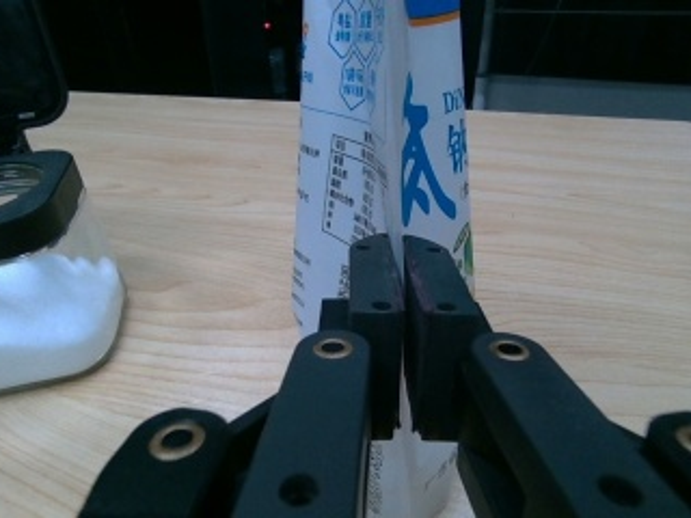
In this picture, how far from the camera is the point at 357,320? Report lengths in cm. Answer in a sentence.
From where the picture was taken, the point at 357,320 is about 8cm away.
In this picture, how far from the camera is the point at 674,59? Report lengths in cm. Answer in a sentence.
From the viewpoint of this photo, the point at 674,59 is 128cm away.
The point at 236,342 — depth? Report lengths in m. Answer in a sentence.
The distance between the lens and the point at 236,342 is 0.22m.
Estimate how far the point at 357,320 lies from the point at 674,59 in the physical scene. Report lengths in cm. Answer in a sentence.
The distance of the point at 674,59 from the point at 357,320 is about 162cm.
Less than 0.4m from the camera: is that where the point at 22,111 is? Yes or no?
yes
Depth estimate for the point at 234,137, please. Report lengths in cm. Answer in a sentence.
The z-distance from the camera to the point at 234,137 is 46cm.
